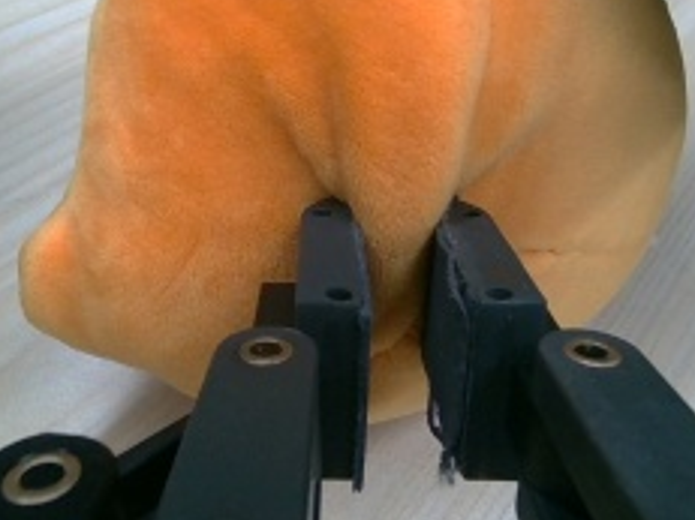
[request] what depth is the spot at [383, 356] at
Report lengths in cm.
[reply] 11.2cm
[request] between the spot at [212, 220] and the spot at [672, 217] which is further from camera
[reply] the spot at [672, 217]
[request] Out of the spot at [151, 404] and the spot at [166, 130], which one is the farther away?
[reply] the spot at [151, 404]
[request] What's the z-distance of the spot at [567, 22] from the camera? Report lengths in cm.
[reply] 9.6cm
